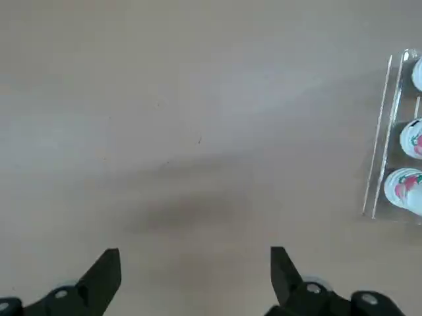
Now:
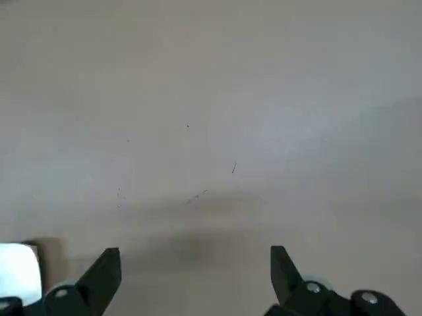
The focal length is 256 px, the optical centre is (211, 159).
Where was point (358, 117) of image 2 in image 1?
[301, 94]
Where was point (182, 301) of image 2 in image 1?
[164, 245]
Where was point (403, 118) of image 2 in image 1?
[336, 95]
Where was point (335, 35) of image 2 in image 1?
[284, 22]
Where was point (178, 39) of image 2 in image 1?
[149, 25]
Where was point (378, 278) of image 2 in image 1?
[312, 220]
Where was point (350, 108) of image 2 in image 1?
[295, 87]
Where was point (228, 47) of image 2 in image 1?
[193, 32]
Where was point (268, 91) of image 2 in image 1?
[228, 73]
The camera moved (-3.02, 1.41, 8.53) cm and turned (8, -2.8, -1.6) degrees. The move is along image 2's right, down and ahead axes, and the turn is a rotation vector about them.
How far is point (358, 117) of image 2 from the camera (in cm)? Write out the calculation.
In image 1: (301, 94)
Lens distortion: small
With the camera's turn undone = (301, 94) rotated by (-8, 2.8, 1.6) degrees = (314, 133)
Shift in x = 314 - 358 = -44 px
Pixels from centre = 314 - 211 = 103 px
Depth = (focal length * move right - pixels from centre * move ahead) / shift = (256 * (-3.02) - 103 * 8.53) / (-44) = (-773.12 - 878.59) / (-44) = -1651.71 / (-44) = 37.5 cm
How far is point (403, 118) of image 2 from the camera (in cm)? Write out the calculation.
In image 1: (336, 95)
Lens distortion: small
With the camera's turn undone = (336, 95) rotated by (-8, 2.8, 1.6) degrees = (350, 134)
Shift in x = 350 - 403 = -53 px
Pixels from centre = 350 - 211 = 139 px
Depth = (focal length * move right - pixels from centre * move ahead) / shift = (256 * (-3.02) - 139 * 8.53) / (-53) = (-773.12 - 1185.67) / (-53) = -1958.79 / (-53) = 37.0 cm
